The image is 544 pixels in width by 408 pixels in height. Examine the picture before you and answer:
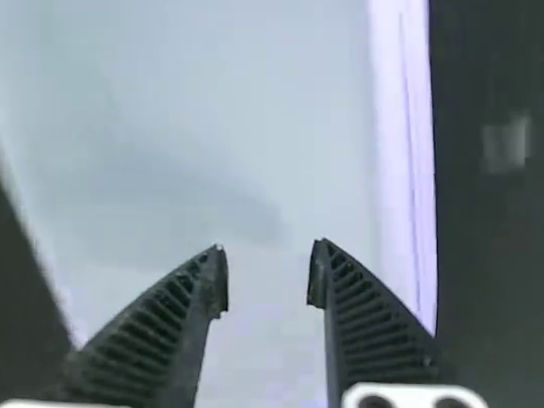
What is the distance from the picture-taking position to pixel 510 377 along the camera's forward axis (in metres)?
0.221

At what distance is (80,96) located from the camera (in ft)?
0.439

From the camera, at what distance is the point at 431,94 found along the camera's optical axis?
0.167 metres

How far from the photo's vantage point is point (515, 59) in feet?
0.546

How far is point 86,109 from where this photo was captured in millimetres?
136

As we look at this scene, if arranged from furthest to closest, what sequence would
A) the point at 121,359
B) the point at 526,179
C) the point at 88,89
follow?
the point at 526,179
the point at 88,89
the point at 121,359

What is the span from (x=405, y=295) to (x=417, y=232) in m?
0.029

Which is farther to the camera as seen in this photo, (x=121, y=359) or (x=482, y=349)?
(x=482, y=349)

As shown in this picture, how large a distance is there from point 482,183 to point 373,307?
103mm

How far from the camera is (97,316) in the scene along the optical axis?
0.515ft

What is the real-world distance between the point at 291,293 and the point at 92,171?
8.4 centimetres

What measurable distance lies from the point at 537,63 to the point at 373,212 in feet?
0.260

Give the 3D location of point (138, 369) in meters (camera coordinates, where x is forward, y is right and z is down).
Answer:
(0.089, -0.026, 0.032)

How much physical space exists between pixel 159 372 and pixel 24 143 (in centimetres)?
8.4

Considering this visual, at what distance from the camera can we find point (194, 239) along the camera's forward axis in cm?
16.1

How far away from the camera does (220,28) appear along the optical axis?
0.459ft

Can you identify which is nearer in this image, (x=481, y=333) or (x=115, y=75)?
(x=115, y=75)

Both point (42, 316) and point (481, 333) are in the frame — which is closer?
point (42, 316)

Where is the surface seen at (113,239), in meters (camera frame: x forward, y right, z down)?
(0.152, -0.053, 0.012)

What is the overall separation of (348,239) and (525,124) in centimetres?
7.9

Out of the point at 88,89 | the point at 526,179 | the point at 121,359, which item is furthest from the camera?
the point at 526,179

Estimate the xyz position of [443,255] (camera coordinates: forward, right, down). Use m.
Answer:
(0.193, 0.071, 0.021)

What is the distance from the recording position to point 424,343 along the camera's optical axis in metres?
0.095
